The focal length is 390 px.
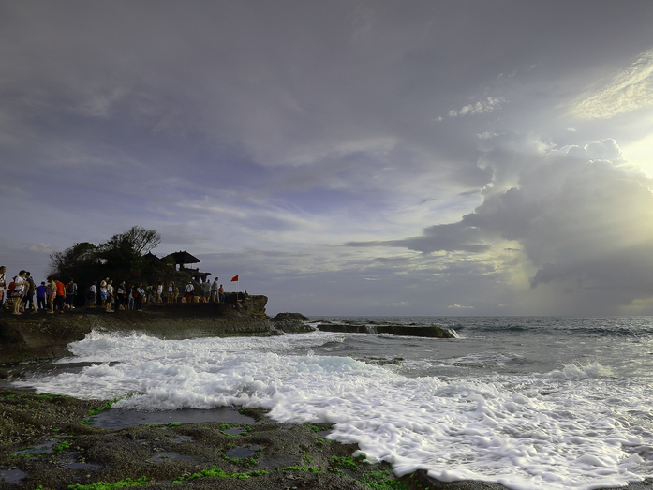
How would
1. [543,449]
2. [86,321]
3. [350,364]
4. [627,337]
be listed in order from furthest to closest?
[627,337] > [86,321] > [350,364] > [543,449]

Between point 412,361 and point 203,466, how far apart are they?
11906 millimetres

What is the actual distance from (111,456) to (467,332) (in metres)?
40.9

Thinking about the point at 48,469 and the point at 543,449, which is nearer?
the point at 48,469

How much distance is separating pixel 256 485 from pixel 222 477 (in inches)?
15.4

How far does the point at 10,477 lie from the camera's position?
349cm

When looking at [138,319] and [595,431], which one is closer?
[595,431]

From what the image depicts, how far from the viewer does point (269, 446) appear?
4867 millimetres

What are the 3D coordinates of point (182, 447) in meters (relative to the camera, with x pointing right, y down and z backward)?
(-1.75, 2.46, -4.61)

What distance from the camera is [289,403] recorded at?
743 centimetres

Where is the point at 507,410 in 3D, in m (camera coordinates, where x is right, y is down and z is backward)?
(3.21, 2.98, -6.94)

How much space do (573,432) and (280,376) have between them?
630 cm

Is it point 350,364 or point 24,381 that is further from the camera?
point 350,364

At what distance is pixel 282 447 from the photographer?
15.9ft

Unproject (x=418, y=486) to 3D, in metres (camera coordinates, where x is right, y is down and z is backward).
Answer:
(0.95, 2.53, -4.01)

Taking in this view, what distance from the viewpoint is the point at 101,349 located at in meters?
15.4

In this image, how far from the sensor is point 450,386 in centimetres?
870

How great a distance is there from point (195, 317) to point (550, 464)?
2427cm

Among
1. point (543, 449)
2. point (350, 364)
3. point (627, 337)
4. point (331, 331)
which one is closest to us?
point (543, 449)

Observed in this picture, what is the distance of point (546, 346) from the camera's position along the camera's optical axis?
73.4 feet

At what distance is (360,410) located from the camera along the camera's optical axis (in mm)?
6828

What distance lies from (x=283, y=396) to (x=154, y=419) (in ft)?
8.07

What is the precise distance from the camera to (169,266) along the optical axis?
4571 centimetres
